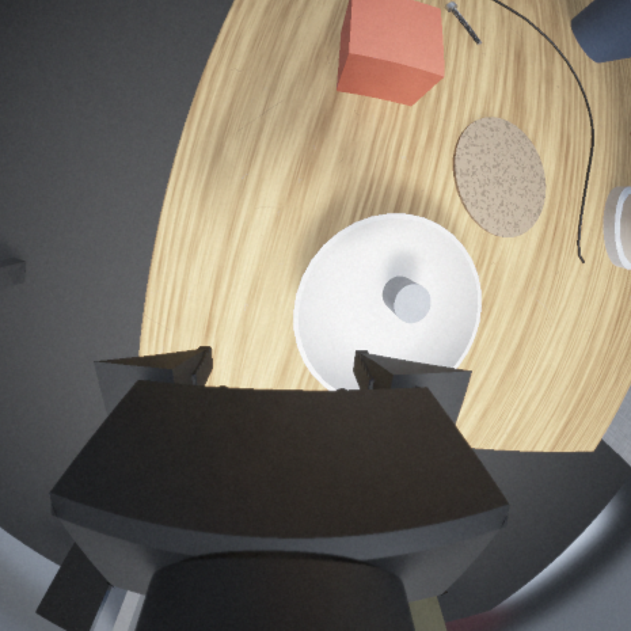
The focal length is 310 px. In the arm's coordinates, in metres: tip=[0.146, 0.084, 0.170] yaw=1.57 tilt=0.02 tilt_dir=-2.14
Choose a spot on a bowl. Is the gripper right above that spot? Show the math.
Bowl: pixel (358, 307)
Where the gripper would land: (287, 308)
Error right in the picture ≈ 0.051 m
Error up in the picture ≈ 0.003 m
Picture right, in the arm's axes = (cos(yaw), sin(yaw)) = (cos(1.57), sin(1.57)) = (0.001, 1.000)
Picture up, in the arm's axes = (-sin(yaw), cos(yaw)) = (-1.000, 0.001)
Move = error right × picture right + error up × picture up = 0.051 × (0.001, 1.000) + 0.003 × (-1.000, 0.001) = (-0.003, 0.051) m
Target = tip + move = (0.146, 0.084) + (-0.003, 0.051) = (0.143, 0.135) m
Distance to move = √((-0.003)² + 0.051²) = 0.051 m
Lined up (within 0.02 m)? 0.051 ≥ 0.02, so no
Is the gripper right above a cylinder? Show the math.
Cylinder: pixel (406, 299)
Where the gripper would land: (287, 308)
Error right in the picture ≈ 0.075 m
Error up in the picture ≈ 0.017 m
Picture right, in the arm's axes = (cos(yaw), sin(yaw)) = (cos(1.57), sin(1.57)) = (0.001, 1.000)
Picture up, in the arm's axes = (-sin(yaw), cos(yaw)) = (-1.000, 0.001)
Move = error right × picture right + error up × picture up = 0.075 × (0.001, 1.000) + 0.017 × (-1.000, 0.001) = (-0.017, 0.075) m
Target = tip + move = (0.146, 0.084) + (-0.017, 0.075) = (0.129, 0.159) m
Distance to move = √((-0.017)² + 0.075²) = 0.077 m
Lined up (within 0.02 m)? 0.077 ≥ 0.02, so no
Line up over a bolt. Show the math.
Bolt: pixel (463, 22)
Where the gripper would land: (287, 308)
Error right in the picture ≈ 0.140 m
Error up in the picture ≈ 0.248 m
Picture right, in the arm's axes = (cos(yaw), sin(yaw)) = (cos(1.57), sin(1.57)) = (0.001, 1.000)
Picture up, in the arm's axes = (-sin(yaw), cos(yaw)) = (-1.000, 0.001)
Move = error right × picture right + error up × picture up = 0.140 × (0.001, 1.000) + 0.248 × (-1.000, 0.001) = (-0.248, 0.140) m
Target = tip + move = (0.146, 0.084) + (-0.248, 0.140) = (-0.102, 0.224) m
Distance to move = √((-0.248)² + 0.140²) = 0.285 m
Lined up already (within 0.02 m)? 0.285 ≥ 0.02, so no
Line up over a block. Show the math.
Block: pixel (390, 48)
Where the gripper would land: (287, 308)
Error right in the picture ≈ 0.055 m
Error up in the picture ≈ 0.166 m
Picture right, in the arm's axes = (cos(yaw), sin(yaw)) = (cos(1.57), sin(1.57)) = (0.001, 1.000)
Picture up, in the arm's axes = (-sin(yaw), cos(yaw)) = (-1.000, 0.001)
Move = error right × picture right + error up × picture up = 0.055 × (0.001, 1.000) + 0.166 × (-1.000, 0.001) = (-0.166, 0.055) m
Target = tip + move = (0.146, 0.084) + (-0.166, 0.055) = (-0.020, 0.139) m
Distance to move = √((-0.166)² + 0.055²) = 0.175 m
Lined up already (within 0.02 m)? 0.175 ≥ 0.02, so no
